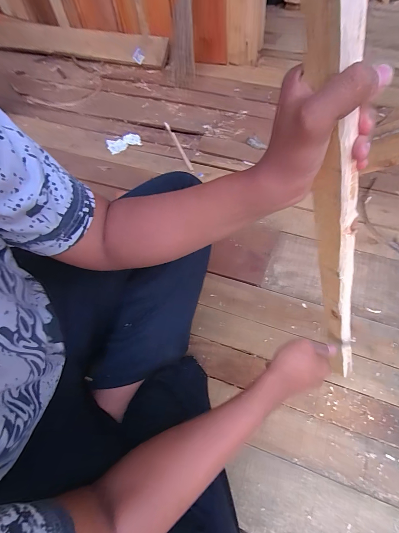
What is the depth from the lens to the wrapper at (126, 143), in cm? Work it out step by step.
Edge pixels: (106, 148), (141, 139)
True span across the line of sight ≈ 12.8 cm
Span in pixels = √((141 − 106)² + (148 − 139)²) = 36 px
Focal length ≈ 260 px
Distance = focal length × true span / span in pixels = 260 × 12.8 / 36 = 92.4 cm
